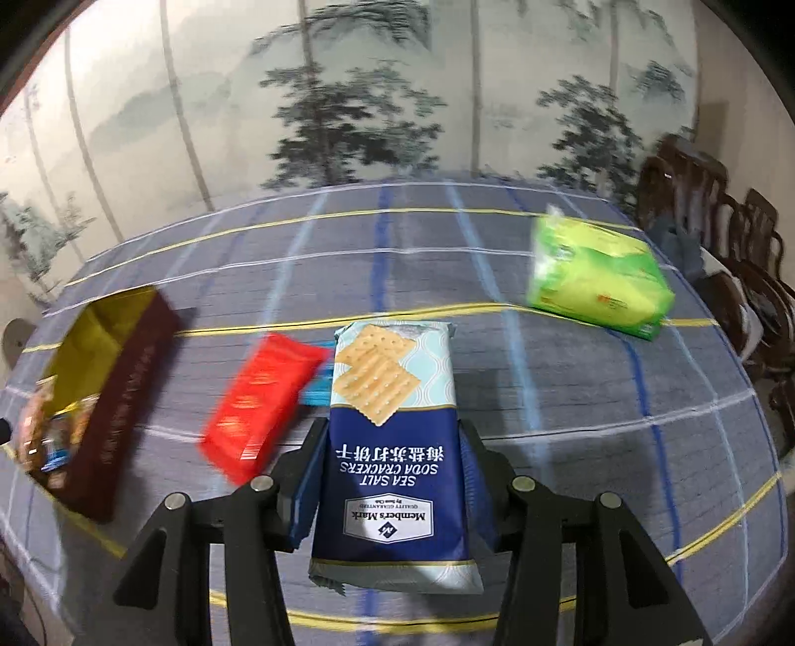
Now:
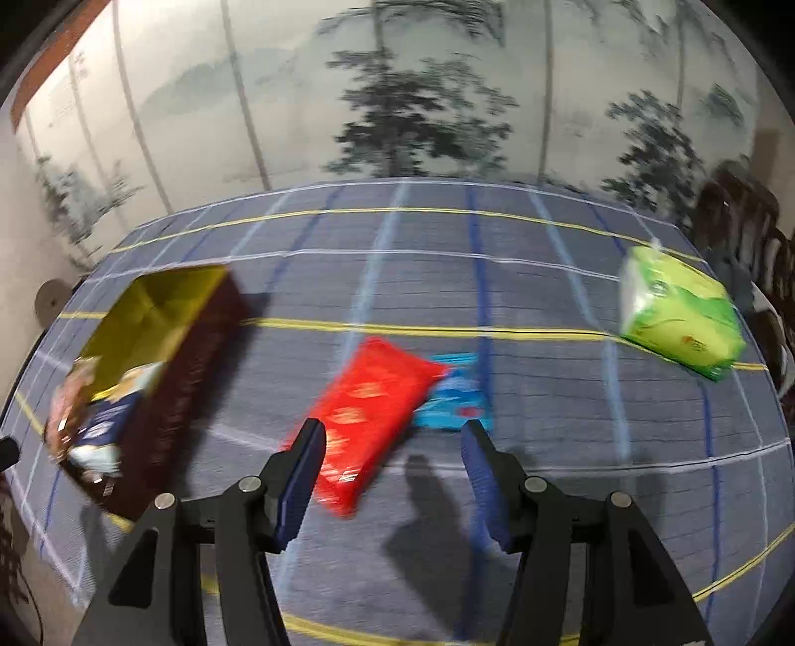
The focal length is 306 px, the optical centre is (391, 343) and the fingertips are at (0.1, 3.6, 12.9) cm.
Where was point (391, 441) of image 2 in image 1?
[283, 420]
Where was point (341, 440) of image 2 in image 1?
[243, 424]
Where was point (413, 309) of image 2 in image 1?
[316, 305]
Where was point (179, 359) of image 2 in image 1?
[118, 372]
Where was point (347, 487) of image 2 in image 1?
[248, 465]
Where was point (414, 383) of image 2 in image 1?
[302, 368]
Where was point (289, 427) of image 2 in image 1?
[207, 420]
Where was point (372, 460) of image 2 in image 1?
[268, 439]
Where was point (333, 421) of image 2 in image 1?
[235, 408]
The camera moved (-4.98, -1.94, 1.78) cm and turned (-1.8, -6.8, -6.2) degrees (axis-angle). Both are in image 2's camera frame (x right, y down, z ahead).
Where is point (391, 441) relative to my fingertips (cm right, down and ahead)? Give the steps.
Same point in image 1: (283, 420)
Lens distortion: too large to triangulate
Estimated depth ≈ 16.9 cm
Right of the camera ≈ 0.0 cm
Down from the camera ≈ 5.6 cm
Offset = (right, down, depth) − fingertips = (0.0, 5.6, 16.9) − (0.1, 3.6, 12.9) = (-0.1, 2.0, 4.0) cm
Between the fingers? no
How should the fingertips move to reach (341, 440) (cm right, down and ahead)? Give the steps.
Same point in image 1: (243, 424)
Lens distortion: too large to triangulate
Estimated depth ≈ 16.7 cm
Right of the camera ≈ -2.9 cm
Down from the camera ≈ 5.5 cm
Offset = (right, down, depth) − fingertips = (-2.9, 5.5, 16.7) − (0.1, 3.6, 12.9) = (-3.0, 1.9, 3.8) cm
Between the fingers? no
